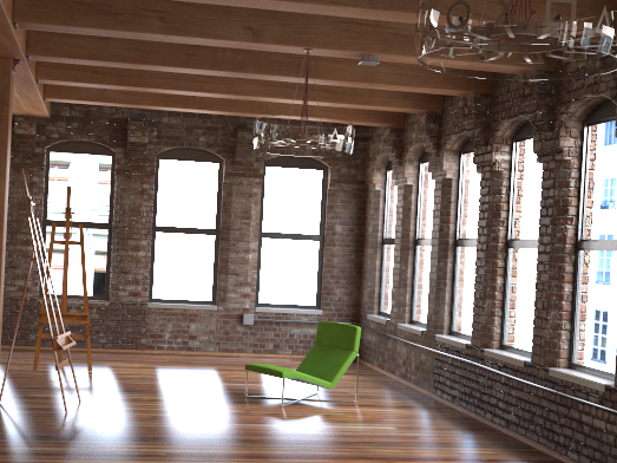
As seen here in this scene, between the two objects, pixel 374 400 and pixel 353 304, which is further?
pixel 353 304

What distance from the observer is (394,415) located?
32.8ft

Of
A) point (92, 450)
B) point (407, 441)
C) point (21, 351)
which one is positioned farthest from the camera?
point (21, 351)

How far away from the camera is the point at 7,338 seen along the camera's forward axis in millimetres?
13860

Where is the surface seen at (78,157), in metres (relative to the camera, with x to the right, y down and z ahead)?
(-3.13, -1.00, 14.24)

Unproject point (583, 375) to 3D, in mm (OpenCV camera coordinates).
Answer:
(2135, 1115, 8111)

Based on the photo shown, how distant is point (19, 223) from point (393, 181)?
504 cm

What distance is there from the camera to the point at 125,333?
14176mm

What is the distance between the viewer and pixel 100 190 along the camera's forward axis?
14296mm

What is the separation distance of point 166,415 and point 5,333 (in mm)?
5385

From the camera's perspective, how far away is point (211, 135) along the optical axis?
14379mm

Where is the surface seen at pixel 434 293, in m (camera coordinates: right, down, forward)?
(1.40, 0.69, 11.56)

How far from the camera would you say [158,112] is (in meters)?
14.2

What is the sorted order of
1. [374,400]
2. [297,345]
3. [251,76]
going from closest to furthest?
[251,76]
[374,400]
[297,345]

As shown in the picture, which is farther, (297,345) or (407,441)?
(297,345)

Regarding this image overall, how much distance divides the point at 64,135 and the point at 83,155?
415 millimetres

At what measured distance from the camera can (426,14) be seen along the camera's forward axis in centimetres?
393

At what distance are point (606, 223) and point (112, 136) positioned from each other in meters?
7.85

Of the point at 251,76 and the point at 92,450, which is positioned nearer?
the point at 92,450

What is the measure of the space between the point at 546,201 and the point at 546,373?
1.44 m

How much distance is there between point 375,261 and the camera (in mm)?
14339

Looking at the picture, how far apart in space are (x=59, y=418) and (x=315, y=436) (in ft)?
7.14

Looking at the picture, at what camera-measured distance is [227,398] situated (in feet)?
34.3
